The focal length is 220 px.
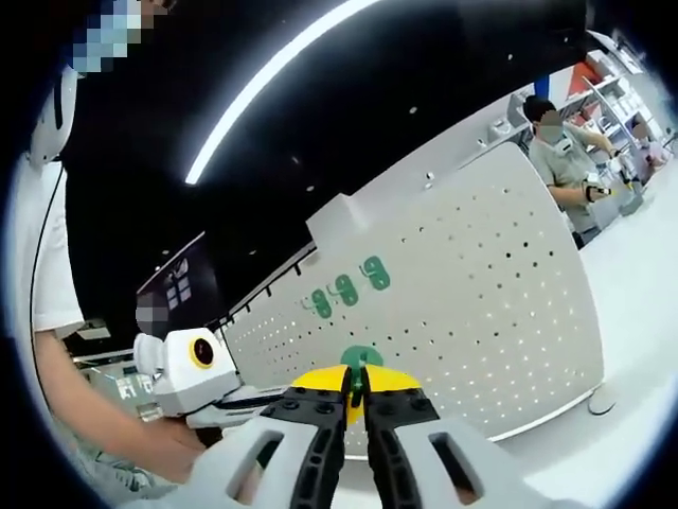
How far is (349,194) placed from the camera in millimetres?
3204

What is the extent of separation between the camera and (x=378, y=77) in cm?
171.8

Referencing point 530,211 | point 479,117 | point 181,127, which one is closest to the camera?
point 530,211

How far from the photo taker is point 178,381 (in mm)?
103

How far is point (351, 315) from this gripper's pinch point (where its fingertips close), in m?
0.19

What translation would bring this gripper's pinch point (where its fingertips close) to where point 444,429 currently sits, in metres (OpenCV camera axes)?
(0.016, -0.005, -0.079)

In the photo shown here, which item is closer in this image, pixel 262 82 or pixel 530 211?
pixel 530 211

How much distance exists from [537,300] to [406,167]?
2.86 m

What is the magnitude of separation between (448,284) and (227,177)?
2.69 metres

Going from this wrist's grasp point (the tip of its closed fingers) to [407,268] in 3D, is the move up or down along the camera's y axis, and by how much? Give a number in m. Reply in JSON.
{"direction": "up", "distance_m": 0.045}

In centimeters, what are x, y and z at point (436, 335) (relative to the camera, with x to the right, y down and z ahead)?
(10.5, 9.3, 25.4)

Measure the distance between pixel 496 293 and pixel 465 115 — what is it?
124.24 inches

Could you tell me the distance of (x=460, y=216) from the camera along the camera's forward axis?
23.8 cm

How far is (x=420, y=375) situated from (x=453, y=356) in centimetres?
5.4

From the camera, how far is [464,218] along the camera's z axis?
0.773 feet

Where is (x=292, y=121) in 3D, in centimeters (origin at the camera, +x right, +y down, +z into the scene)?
(-61.6, -144.7, 195.5)

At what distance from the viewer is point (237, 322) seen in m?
0.47

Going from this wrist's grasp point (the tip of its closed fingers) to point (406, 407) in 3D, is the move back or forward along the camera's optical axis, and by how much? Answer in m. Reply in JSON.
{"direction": "back", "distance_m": 0.063}

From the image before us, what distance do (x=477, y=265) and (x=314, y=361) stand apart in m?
0.29

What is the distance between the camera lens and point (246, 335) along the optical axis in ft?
1.48

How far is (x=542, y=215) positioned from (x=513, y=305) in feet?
0.37

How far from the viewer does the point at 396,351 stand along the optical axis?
0.917 ft

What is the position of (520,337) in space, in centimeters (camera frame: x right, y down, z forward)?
(20.1, 9.2, 20.1)

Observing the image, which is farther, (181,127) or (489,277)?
(181,127)

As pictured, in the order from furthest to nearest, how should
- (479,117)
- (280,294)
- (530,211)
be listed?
(479,117)
(280,294)
(530,211)

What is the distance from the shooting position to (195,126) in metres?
1.34

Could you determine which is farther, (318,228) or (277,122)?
(318,228)
